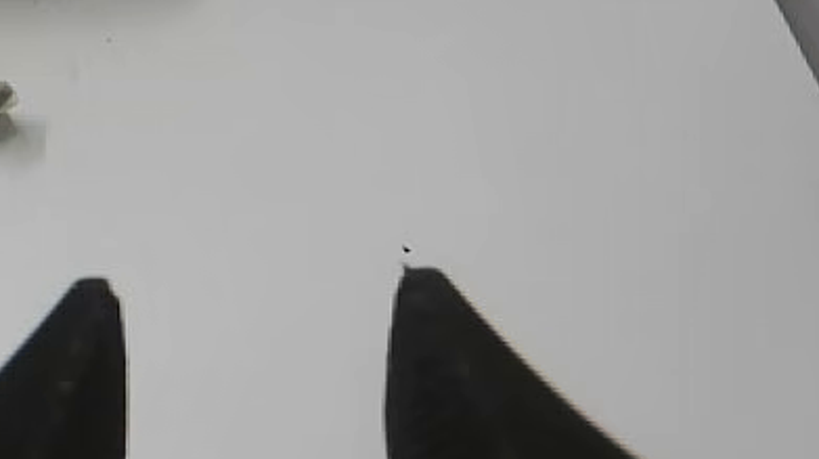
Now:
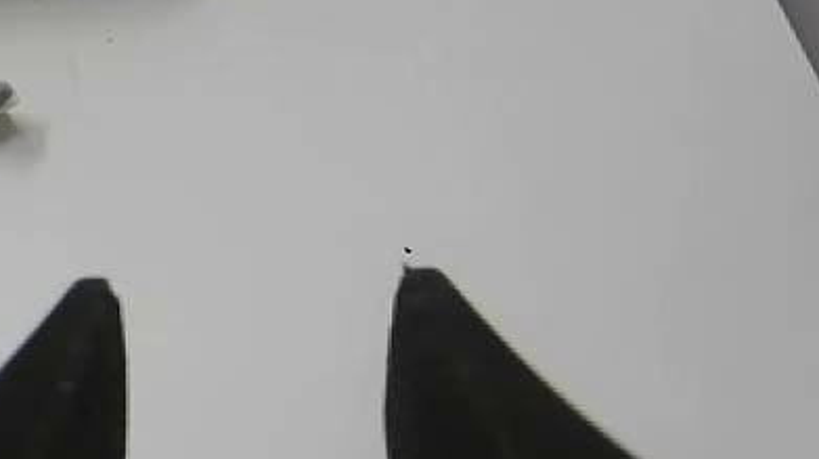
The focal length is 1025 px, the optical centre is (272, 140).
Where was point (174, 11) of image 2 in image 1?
[174, 11]
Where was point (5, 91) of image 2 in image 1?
[5, 90]
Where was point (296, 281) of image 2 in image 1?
[295, 281]
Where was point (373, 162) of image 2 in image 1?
[372, 162]
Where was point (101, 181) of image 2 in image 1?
[101, 180]
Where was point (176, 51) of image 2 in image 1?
[176, 51]
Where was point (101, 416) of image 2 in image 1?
on the gripper
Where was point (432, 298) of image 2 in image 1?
on the gripper
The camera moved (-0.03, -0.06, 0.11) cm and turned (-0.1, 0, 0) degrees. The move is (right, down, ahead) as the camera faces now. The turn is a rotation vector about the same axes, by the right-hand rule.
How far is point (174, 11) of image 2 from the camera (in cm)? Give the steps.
Same point in image 1: (174, 11)
Lens distortion: small
Without the rotation = (174, 11) rotated by (0.1, 0, 0) degrees = (174, 9)
Disparity in y = 9 - 11 = -2 px, too small to triangulate
Depth ~ 45.8 cm
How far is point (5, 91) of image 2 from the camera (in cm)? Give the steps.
Same point in image 1: (5, 90)
Lens distortion: small
Without the rotation = (5, 90) rotated by (0.1, 0, 0) degrees = (5, 88)
Disparity in y = 88 - 91 = -3 px, too small to triangulate
Depth ~ 39.5 cm
